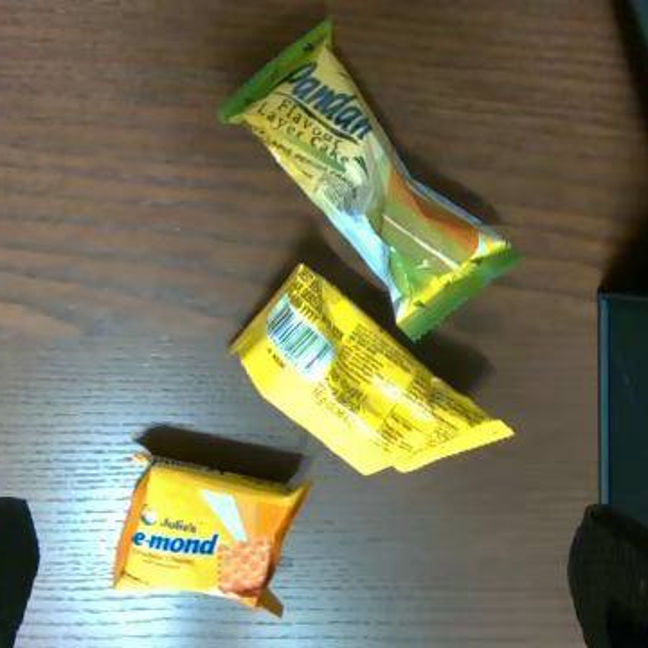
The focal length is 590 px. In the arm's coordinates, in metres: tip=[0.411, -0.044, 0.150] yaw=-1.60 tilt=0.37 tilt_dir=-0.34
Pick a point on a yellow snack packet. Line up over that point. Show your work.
Yellow snack packet: pixel (333, 371)
Spot straight below the gripper: (257, 373)
Error right in the image ≈ 0.029 m
Error up in the image ≈ 0.002 m
Image right, in the arm's axes = (cos(yaw), sin(yaw)) = (cos(-1.60), sin(-1.60)) = (-0.029, -1.000)
Image up, in the arm's axes = (-sin(yaw), cos(yaw)) = (1.000, -0.029)
Move = error right · image right + error up · image up = 0.029 · (-0.029, -1.000) + 0.002 · (1.000, -0.029) = (0.001, -0.029) m
Target = tip + move = (0.411, -0.044) + (0.001, -0.029) = (0.412, -0.073) m
Distance to move = √(0.001² + (-0.029)²) = 0.029 m
Lined up before moving (within 0.02 m)? 0.029 ≥ 0.02, so no
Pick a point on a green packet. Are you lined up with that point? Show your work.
Green packet: pixel (429, 249)
Spot straight below the gripper: (257, 373)
Error right in the image ≈ 0.063 m
Error up in the image ≈ 0.049 m
Image right, in the arm's axes = (cos(yaw), sin(yaw)) = (cos(-1.60), sin(-1.60)) = (-0.029, -1.000)
Image up, in the arm's axes = (-sin(yaw), cos(yaw)) = (1.000, -0.029)
Move = error right · image right + error up · image up = 0.063 · (-0.029, -1.000) + 0.049 · (1.000, -0.029) = (0.047, -0.064) m
Target = tip + move = (0.411, -0.044) + (0.047, -0.064) = (0.458, -0.108) m
Distance to move = √(0.047² + (-0.064)²) = 0.079 m
Lined up (within 0.02 m)? 0.079 ≥ 0.02, so no
